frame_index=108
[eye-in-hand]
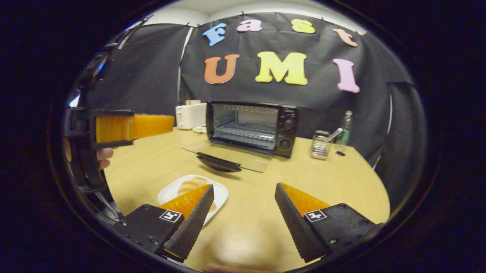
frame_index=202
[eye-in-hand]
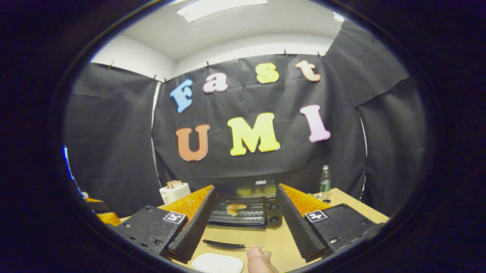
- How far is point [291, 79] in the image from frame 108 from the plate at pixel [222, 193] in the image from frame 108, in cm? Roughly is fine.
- Close to 83 centimeters.
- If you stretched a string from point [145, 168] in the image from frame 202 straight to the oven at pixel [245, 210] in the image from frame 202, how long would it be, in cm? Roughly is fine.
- 89 centimeters or so.
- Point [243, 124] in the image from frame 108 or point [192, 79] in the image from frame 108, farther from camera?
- That's point [192, 79] in the image from frame 108.
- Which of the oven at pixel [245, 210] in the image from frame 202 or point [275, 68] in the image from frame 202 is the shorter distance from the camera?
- The oven at pixel [245, 210] in the image from frame 202 is the nearer one.
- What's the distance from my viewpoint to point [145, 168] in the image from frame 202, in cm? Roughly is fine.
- Around 75 centimeters.
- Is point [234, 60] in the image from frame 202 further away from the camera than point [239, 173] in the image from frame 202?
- yes
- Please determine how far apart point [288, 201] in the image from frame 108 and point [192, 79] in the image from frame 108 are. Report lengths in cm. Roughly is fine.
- About 114 centimeters, straight-line.
